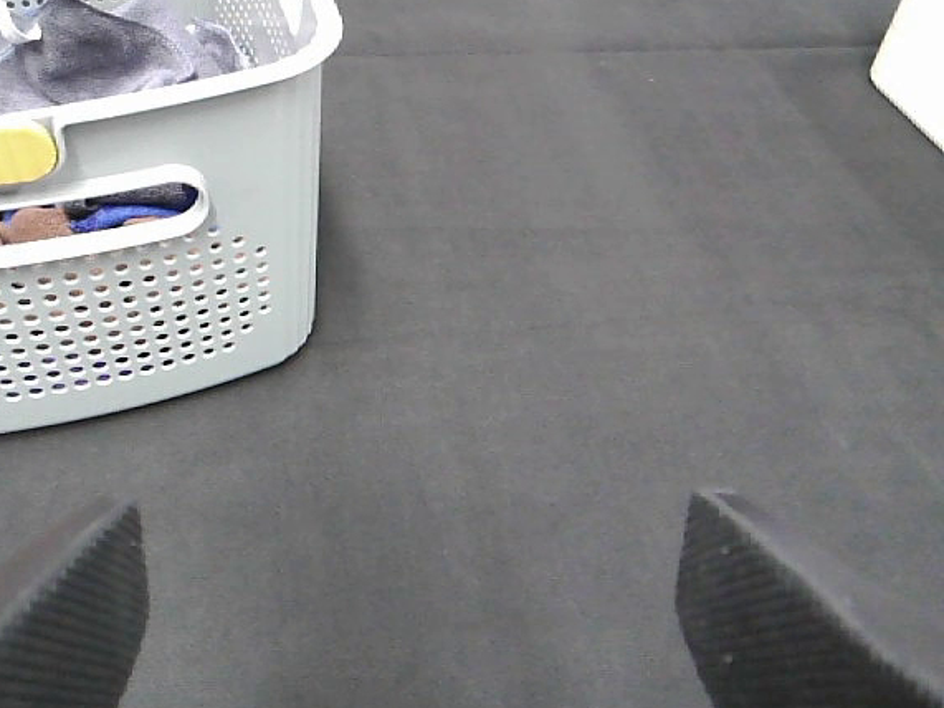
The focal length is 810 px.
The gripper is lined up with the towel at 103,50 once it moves 17 cm left and 6 cm up.
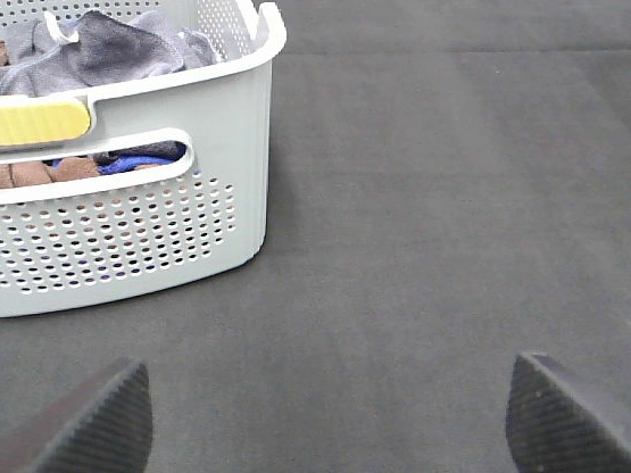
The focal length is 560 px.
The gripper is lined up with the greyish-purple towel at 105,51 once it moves 18 cm left and 6 cm up.
